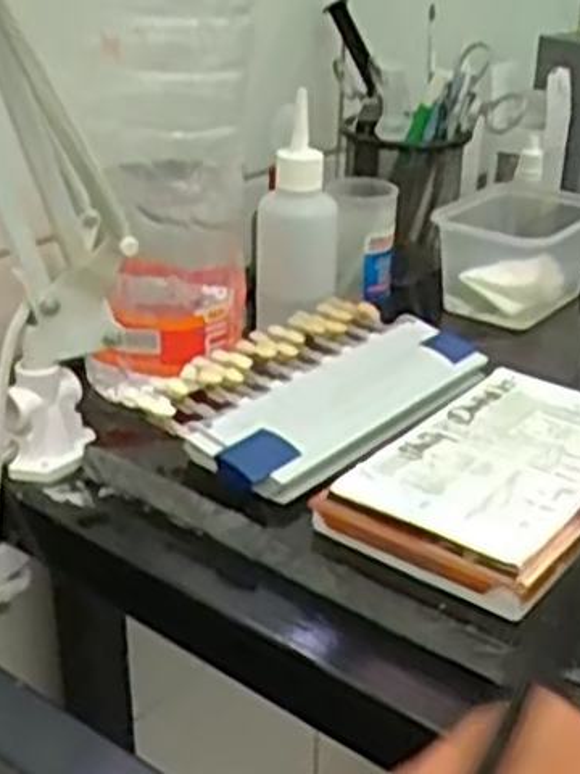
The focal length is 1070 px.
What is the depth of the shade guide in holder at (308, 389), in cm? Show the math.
Opposite edges: (132, 396), (486, 358)
Real size ≈ 17.3 cm
Size in the image = √((486 − 132)² + (396 − 358)²) = 356 px
Depth = focal length × real size / size in the image = 1070 × 17.3 / 356 = 52.0 cm
